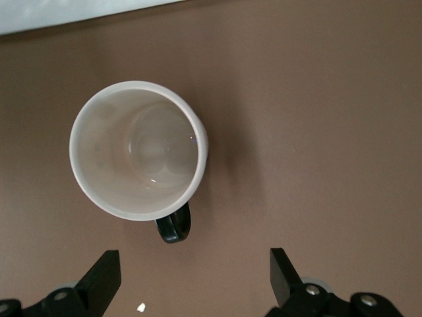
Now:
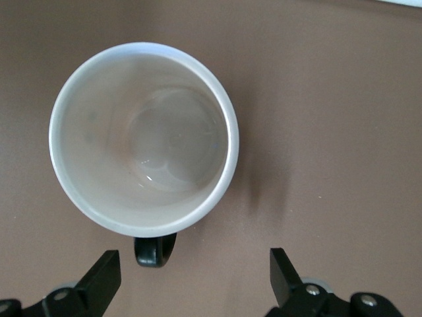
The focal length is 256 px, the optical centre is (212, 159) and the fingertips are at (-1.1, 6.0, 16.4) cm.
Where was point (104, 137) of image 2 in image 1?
[111, 160]
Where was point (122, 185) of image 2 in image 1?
[135, 190]
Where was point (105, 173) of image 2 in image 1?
[120, 184]
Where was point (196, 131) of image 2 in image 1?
[180, 133]
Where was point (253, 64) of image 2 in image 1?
[204, 66]
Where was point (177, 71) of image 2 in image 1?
[146, 94]
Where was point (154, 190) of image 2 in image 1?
[159, 188]
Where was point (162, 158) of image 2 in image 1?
[161, 162]
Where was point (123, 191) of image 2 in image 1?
[137, 193]
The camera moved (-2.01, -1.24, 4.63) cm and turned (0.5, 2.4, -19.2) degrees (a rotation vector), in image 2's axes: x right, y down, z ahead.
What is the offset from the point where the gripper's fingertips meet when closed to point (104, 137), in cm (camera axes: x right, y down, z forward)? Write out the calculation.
In image 1: (111, 160)
Lens distortion: small, but the parallax is too slight for a reliable depth
Depth ≈ 16.9 cm
Right of the camera = (x - centre x) * depth / focal length = (104 - 212) * 16.9 / 256 = -7.1 cm
Down from the camera = (y - centre y) * depth / focal length = (137 - 159) * 16.9 / 256 = -1.5 cm
From the fingertips = (right, down, depth) - fingertips = (-7.1, -1.5, 16.9) - (-1.1, 6.0, 16.4) = (-6.0, -7.5, 0.5) cm
Between the fingers? no
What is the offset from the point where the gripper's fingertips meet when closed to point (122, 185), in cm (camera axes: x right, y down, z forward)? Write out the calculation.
In image 1: (135, 190)
Lens distortion: small
Without the rotation = (135, 190) rotated by (-0.5, -2.4, 19.2) degrees = (117, 163)
Disparity in y = 163 - 185 = -22 px
Pixels from centre = 163 - 159 = 4 px
Depth = (focal length * move down - pixels from centre * move ahead) / disparity = (256 * (-1.24) - 4 * 4.63) / (-22) = (-317.44 - 18.52) / (-22) = -335.96 / (-22) = 15.3 cm
Right of the camera = (x - centre x) * depth / focal length = (122 - 212) * 15.3 / 256 = -5.4 cm
Down from the camera = (y - centre y) * depth / focal length = (185 - 159) * 15.3 / 256 = 1.6 cm
From the fingertips = (right, down, depth) - fingertips = (-5.4, 1.6, 15.3) - (-1.1, 6.0, 16.4) = (-4.3, -4.4, -1.1) cm
Between the fingers? no
